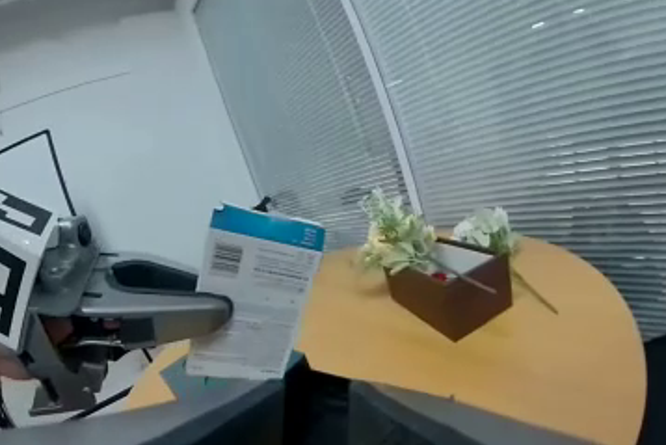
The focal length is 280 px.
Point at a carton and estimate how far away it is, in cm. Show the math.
Pixel: (252, 295)
Opposite edges: (198, 287), (304, 308)
Size in the image = sqrt((304 - 198)**2 + (308 - 287)**2) = 108 px
Real size ~ 8.3 cm
Distance = focal length * real size / size in the image = 280 * 8.3 / 108 = 21.5 cm
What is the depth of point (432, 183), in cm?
83.5
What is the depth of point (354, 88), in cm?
90.5
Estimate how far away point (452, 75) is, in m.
0.644
